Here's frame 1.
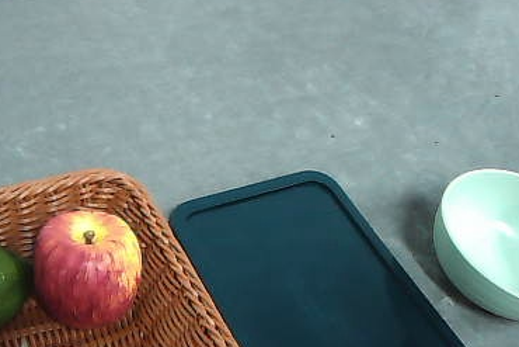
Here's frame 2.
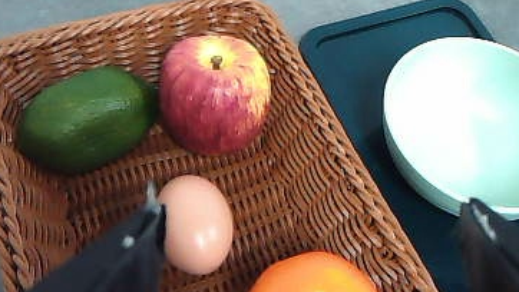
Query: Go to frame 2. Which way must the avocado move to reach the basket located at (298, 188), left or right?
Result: right
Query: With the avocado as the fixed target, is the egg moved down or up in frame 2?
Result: up
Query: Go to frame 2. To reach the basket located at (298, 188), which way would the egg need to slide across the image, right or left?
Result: right
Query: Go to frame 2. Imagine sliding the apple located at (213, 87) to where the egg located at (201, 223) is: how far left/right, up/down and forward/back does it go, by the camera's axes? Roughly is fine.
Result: left 0 centimeters; down 8 centimeters; back 2 centimeters
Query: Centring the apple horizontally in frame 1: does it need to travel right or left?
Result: right
